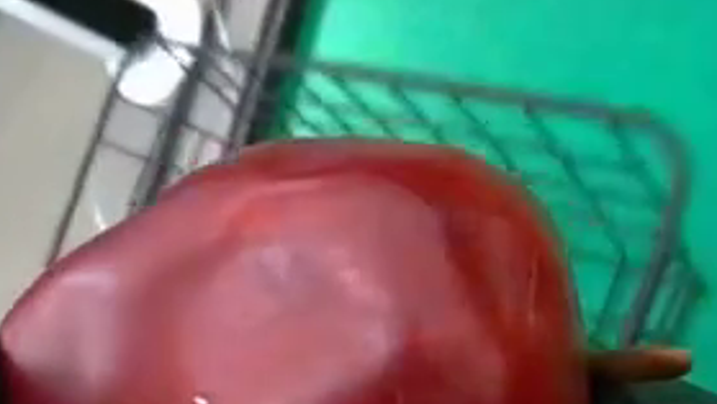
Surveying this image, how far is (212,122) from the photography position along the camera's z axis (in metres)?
0.54

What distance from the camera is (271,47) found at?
52.1 centimetres

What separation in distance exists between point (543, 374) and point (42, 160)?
7.403 ft

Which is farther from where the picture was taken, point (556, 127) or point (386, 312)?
point (556, 127)

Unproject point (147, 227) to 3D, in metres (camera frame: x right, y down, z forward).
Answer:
(-0.024, 0.003, 0.093)

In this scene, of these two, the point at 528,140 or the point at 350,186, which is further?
the point at 528,140

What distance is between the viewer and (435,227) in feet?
0.28

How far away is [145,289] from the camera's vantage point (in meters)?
0.09

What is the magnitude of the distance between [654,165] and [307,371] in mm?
326

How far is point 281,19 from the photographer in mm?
522

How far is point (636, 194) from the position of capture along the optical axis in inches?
14.92

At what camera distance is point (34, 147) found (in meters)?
2.19

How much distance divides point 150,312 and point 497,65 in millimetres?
370

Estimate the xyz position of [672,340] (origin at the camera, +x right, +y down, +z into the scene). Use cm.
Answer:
(12.1, 5.5, 35.4)

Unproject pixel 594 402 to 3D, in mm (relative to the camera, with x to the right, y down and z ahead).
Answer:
(25, 22, 96)

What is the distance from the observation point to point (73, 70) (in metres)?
2.18

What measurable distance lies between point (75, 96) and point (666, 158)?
1.99 m

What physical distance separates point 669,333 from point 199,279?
1.003ft

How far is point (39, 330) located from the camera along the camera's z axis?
0.293ft
